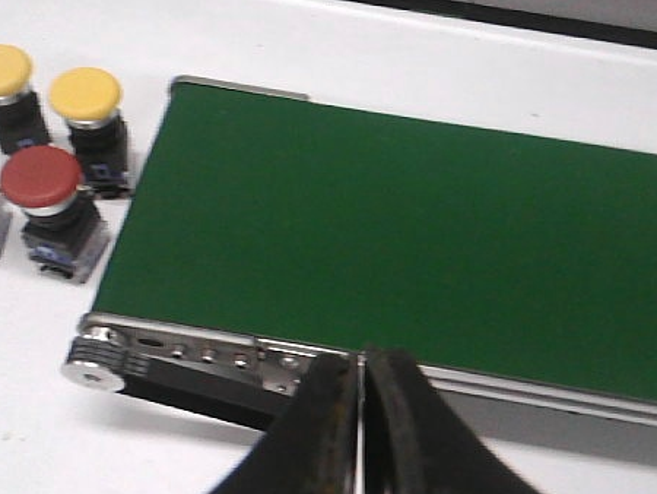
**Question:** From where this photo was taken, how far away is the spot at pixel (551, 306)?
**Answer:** It's roughly 34.1 centimeters from the lens.

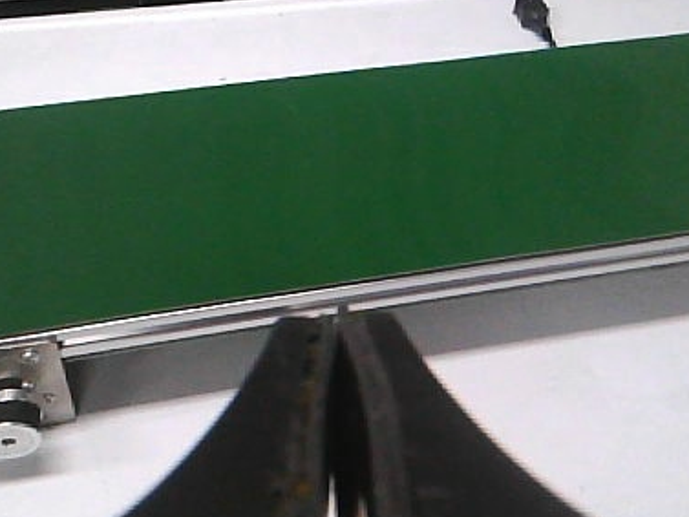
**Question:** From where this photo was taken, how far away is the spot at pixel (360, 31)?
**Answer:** It's roughly 64.1 centimeters from the lens.

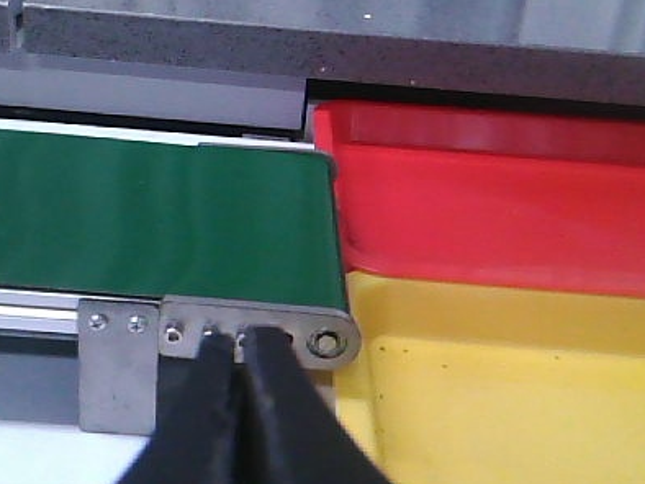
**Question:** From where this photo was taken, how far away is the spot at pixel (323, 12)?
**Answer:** It's roughly 63.1 centimeters from the lens.

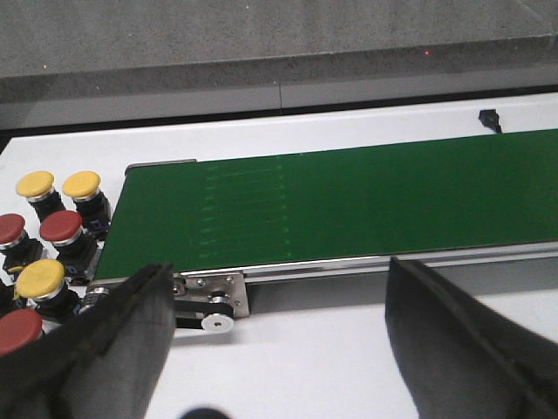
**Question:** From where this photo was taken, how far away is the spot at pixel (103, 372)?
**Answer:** It's roughly 7.8 centimeters from the lens.

